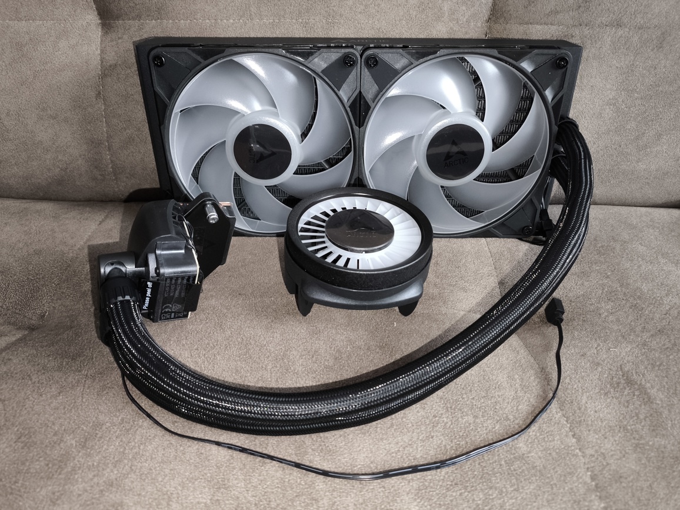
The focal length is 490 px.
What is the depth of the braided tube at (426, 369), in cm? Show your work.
Edge pixels: (101, 340), (592, 174)
Physical size ≈ 33.1 cm
Size in the image = √((592 - 101)² + (340 - 174)²) = 518 px
Depth = focal length · physical size / size in the image = 490 · 33.1 / 518 = 31.3 cm
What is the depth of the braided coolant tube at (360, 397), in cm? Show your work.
Edge pixels: (106, 344), (594, 173)
Physical size ≈ 33.1 cm
Size in the image = √((594 - 106)² + (344 - 173)²) = 517 px
Depth = focal length · physical size / size in the image = 490 · 33.1 / 517 = 31.4 cm
